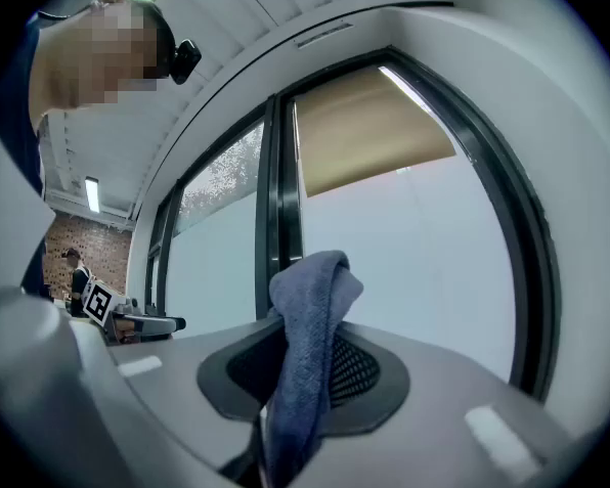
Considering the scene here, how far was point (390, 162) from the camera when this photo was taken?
1.540ft

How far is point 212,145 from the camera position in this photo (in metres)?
1.251

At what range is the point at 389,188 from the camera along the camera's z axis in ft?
1.514

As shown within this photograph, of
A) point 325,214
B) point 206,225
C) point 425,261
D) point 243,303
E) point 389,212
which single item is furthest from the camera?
point 206,225

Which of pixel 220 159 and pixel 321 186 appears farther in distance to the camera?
pixel 220 159

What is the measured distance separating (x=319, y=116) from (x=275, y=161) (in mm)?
346

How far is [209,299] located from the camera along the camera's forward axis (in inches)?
32.52

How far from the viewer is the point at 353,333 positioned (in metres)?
0.075

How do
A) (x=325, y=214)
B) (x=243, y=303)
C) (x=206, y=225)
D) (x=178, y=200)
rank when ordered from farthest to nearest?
(x=178, y=200) → (x=206, y=225) → (x=243, y=303) → (x=325, y=214)

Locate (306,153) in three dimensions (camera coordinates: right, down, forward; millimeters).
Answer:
(6, -410, 641)

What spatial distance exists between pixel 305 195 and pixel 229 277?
22.35 inches

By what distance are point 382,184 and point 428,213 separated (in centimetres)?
17.8

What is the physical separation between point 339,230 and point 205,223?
1011mm

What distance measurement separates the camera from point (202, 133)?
1.126m

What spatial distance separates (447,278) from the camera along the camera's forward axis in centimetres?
33.4

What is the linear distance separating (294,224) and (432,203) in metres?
0.487

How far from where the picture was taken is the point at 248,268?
69.7 centimetres

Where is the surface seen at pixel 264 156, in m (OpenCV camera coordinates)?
(-0.212, -0.462, 0.729)

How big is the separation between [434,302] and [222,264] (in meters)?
0.957

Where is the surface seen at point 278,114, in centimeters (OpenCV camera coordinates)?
(-16.6, -81.9, 79.2)

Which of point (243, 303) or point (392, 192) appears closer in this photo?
point (392, 192)

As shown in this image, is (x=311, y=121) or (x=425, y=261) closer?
(x=425, y=261)

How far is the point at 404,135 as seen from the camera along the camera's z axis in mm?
456
